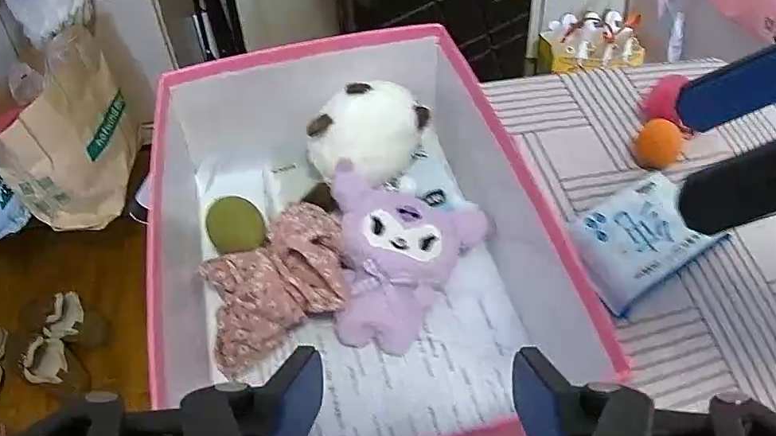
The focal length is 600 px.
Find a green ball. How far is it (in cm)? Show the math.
Location: (233, 224)
Opposite edges: (206, 228), (263, 220)
Apparent size = √((263 - 206)² + (228 - 220)²) = 58 px
Actual size ≈ 4.1 cm
Distance = focal length · actual size / apparent size = 600 · 4.1 / 58 = 42.4 cm
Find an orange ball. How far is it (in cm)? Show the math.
Location: (657, 145)
Opposite edges: (657, 118), (657, 169)
Apparent size = 169 - 118 = 51 px
Actual size ≈ 4.2 cm
Distance = focal length · actual size / apparent size = 600 · 4.2 / 51 = 49.4 cm
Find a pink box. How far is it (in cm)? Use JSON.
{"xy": [247, 106], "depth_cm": 42.0}
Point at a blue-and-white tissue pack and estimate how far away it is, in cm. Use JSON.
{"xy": [631, 243], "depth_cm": 40.6}
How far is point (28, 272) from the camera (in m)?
1.198
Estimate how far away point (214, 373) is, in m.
0.348
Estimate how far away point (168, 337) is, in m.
0.271
